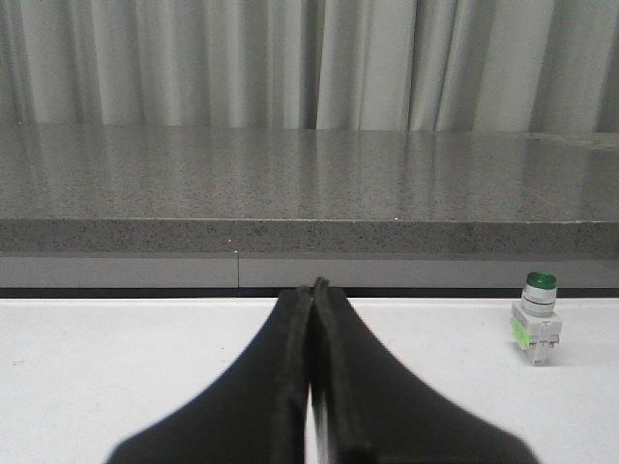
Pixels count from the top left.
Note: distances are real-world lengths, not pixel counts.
<question>Distance of the spot at pixel (x=360, y=28) relative to the spot at pixel (x=140, y=89)? Answer in a sentence.</question>
<answer>I'd say 522 millimeters.</answer>
<question>Any idea how far the spot at pixel (x=377, y=352) is from the spot at pixel (x=93, y=232)? Tell me briefly.</question>
<answer>About 486 millimeters.</answer>
<question>Based on this photo, what's the distance between the spot at pixel (x=126, y=87) and the spot at pixel (x=545, y=40)? Tell me briefly.</question>
<answer>Roughly 950 millimeters in a straight line.</answer>
<question>How far is the spot at pixel (x=140, y=89) from me, looking through this camera? Answer in a sentence.</question>
<answer>Its depth is about 1109 millimeters.</answer>
<question>How far into the scene is the spot at pixel (x=545, y=40), counting from the camera? Answer in a sentence.</question>
<answer>That's 1066 millimeters.</answer>
<question>which is deeper the spot at pixel (x=377, y=352) or the spot at pixel (x=585, y=32)
Answer in a sentence.</question>
<answer>The spot at pixel (x=585, y=32) is the farther one.</answer>
<question>how far away is the spot at pixel (x=126, y=87) from the camera in this shot
Answer in a sentence.</question>
<answer>The camera is 1094 millimeters from the spot at pixel (x=126, y=87).</answer>
